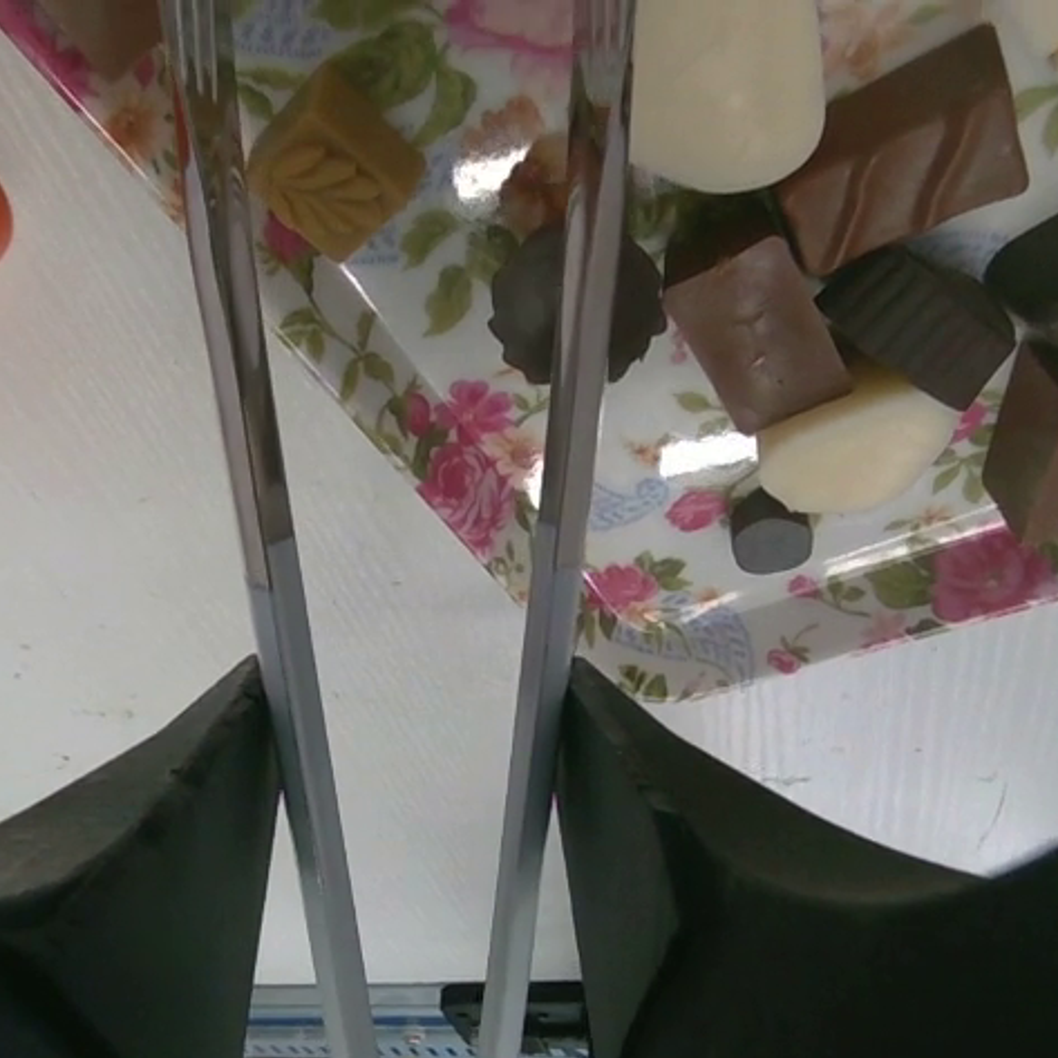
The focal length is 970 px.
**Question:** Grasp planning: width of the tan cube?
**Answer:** 24 millimeters.

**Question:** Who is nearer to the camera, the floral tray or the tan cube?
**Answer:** The tan cube.

